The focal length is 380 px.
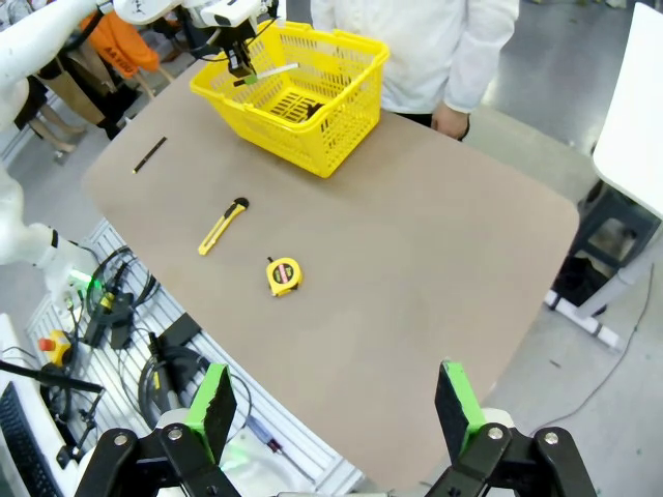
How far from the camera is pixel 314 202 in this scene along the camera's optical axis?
2.367ft

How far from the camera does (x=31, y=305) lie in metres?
2.020

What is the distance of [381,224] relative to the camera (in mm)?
671

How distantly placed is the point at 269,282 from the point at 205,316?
0.139 metres

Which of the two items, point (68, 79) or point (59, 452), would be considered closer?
point (59, 452)

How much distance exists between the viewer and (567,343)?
4.409ft

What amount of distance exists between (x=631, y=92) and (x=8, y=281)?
3.754 metres

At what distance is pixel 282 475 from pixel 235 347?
0.270 meters

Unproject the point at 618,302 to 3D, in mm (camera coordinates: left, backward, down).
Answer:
(-1294, -1344, 203)

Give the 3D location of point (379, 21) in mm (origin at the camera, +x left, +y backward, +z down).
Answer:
(-100, -681, -497)

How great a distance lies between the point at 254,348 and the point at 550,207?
1.939ft

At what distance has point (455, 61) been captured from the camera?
70.1cm

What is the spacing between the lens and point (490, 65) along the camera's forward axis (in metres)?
0.681

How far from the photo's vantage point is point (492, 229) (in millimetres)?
621

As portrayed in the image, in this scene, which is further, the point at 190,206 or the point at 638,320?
the point at 638,320

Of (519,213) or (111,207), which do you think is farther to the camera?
(111,207)

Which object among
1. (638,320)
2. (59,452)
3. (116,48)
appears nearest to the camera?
(59,452)

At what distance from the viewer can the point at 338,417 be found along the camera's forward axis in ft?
1.785

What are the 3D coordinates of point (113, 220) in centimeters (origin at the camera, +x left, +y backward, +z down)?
(55.1, -83.9, -9.5)

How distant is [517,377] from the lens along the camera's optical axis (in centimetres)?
134.3

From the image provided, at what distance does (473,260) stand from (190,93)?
3.005 feet

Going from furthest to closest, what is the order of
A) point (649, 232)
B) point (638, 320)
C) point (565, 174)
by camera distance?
point (565, 174), point (638, 320), point (649, 232)

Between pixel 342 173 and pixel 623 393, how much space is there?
1.495m
